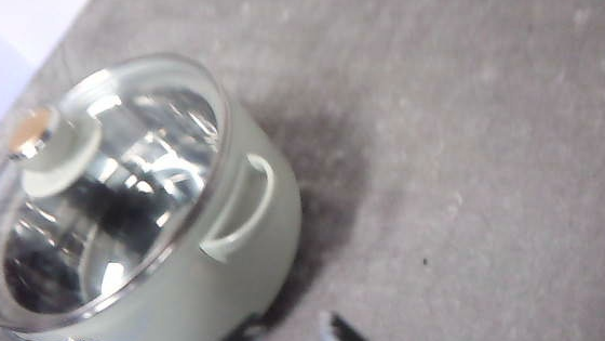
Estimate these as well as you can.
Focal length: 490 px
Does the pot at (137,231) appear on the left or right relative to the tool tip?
Left
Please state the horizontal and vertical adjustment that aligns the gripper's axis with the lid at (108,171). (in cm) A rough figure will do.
Left: 17 centimetres; down: 4 centimetres
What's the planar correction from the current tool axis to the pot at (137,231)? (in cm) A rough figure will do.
Left: 15 centimetres; down: 10 centimetres
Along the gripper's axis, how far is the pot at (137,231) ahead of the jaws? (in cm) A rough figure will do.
Approximately 33 centimetres
